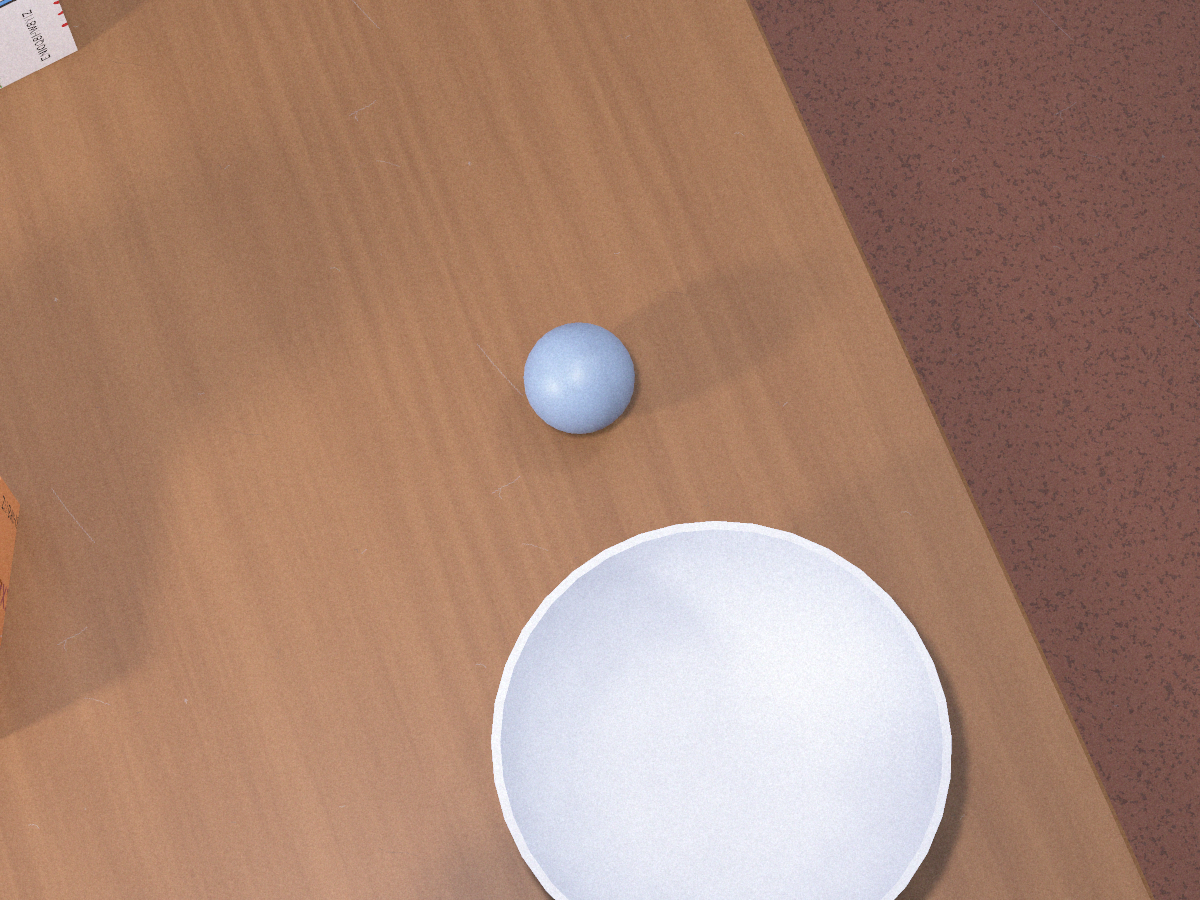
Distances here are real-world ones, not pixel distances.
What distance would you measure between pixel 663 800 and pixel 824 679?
0.070 m

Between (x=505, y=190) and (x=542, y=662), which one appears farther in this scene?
(x=505, y=190)

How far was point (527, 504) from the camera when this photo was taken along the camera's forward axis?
2.822ft

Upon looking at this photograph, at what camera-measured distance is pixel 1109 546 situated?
5.733 ft

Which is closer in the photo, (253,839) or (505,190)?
(253,839)

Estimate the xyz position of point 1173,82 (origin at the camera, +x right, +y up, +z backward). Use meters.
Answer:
(0.451, 0.289, -1.878)

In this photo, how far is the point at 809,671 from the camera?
0.832m

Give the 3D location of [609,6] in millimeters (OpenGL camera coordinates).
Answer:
(4, 173, -930)

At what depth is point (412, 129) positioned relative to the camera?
91.1 centimetres

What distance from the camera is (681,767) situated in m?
0.824

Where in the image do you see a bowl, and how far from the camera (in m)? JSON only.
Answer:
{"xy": [721, 725], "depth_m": 0.829}

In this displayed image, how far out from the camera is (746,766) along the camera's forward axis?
0.824 m

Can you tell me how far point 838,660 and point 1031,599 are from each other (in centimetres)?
93.6

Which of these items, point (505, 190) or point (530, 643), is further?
point (505, 190)

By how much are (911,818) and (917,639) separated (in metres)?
0.059

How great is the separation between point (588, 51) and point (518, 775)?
293 millimetres

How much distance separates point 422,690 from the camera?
83.6cm

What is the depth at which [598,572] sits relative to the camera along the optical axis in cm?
81.1
